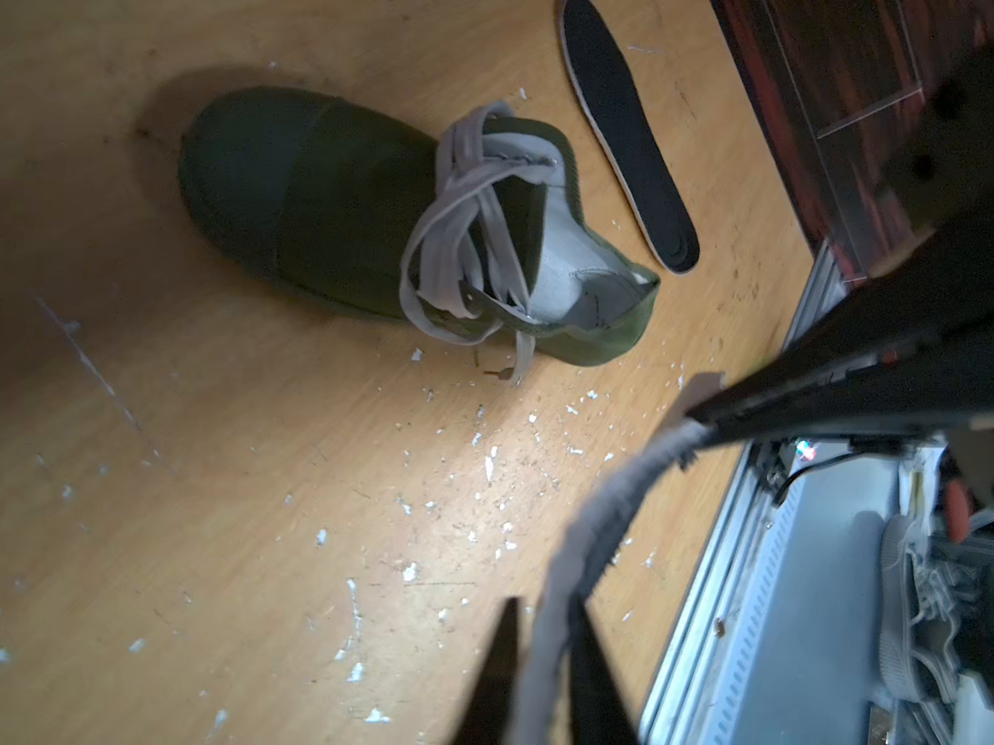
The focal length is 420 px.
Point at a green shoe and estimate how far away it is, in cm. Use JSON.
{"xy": [440, 234], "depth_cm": 17.9}
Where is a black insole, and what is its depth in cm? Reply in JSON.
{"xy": [602, 79], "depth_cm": 37.3}
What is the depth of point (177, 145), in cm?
19.4
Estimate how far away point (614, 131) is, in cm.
37.5
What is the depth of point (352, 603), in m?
0.222
